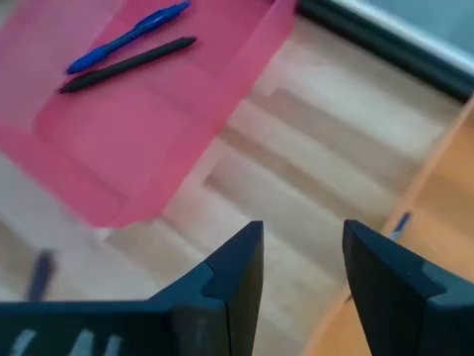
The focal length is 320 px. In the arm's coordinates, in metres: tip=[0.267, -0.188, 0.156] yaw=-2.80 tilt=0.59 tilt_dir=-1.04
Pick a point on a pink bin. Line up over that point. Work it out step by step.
Pink bin: pixel (109, 141)
Where the gripper would land: (314, 244)
Gap right in the picture ≈ -0.190 m
Gap up in the picture ≈ 0.095 m
Picture right, in the arm's axes = (cos(yaw), sin(yaw)) = (cos(-2.80), sin(-2.80)) = (-0.942, -0.335)
Picture up, in the arm's axes = (-sin(yaw), cos(yaw)) = (0.335, -0.942)
Move = gap right × picture right + gap up × picture up = -0.190 × (-0.942, -0.335) + 0.095 × (0.335, -0.942) = (0.211, -0.026) m
Target = tip + move = (0.267, -0.188) + (0.211, -0.026) = (0.478, -0.214) m
Length of the move = √(0.211² + (-0.026)²) = 0.213 m
Lined up to begin with (within 0.02 m)? 0.213 ≥ 0.02, so no
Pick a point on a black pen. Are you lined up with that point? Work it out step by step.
Black pen: pixel (94, 77)
Where the gripper would land: (314, 244)
Gap right in the picture ≈ -0.207 m
Gap up in the picture ≈ 0.158 m
Picture right, in the arm's axes = (cos(yaw), sin(yaw)) = (cos(-2.80), sin(-2.80)) = (-0.942, -0.335)
Picture up, in the arm's axes = (-sin(yaw), cos(yaw)) = (0.335, -0.942)
Move = gap right × picture right + gap up × picture up = -0.207 × (-0.942, -0.335) + 0.158 × (0.335, -0.942) = (0.248, -0.079) m
Target = tip + move = (0.267, -0.188) + (0.248, -0.079) = (0.515, -0.267) m
Length of the move = √(0.248² + (-0.079)²) = 0.260 m
Lined up (within 0.02 m)? 0.260 ≥ 0.02, so no
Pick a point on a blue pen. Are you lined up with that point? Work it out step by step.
Blue pen: pixel (166, 14)
Where the gripper would land: (314, 244)
Gap right in the picture ≈ -0.137 m
Gap up in the picture ≈ 0.218 m
Picture right, in the arm's axes = (cos(yaw), sin(yaw)) = (cos(-2.80), sin(-2.80)) = (-0.942, -0.335)
Picture up, in the arm's axes = (-sin(yaw), cos(yaw)) = (0.335, -0.942)
Move = gap right × picture right + gap up × picture up = -0.137 × (-0.942, -0.335) + 0.218 × (0.335, -0.942) = (0.202, -0.159) m
Target = tip + move = (0.267, -0.188) + (0.202, -0.159) = (0.469, -0.347) m
Length of the move = √(0.202² + (-0.159)²) = 0.257 m
Lined up (within 0.02 m)? 0.257 ≥ 0.02, so no
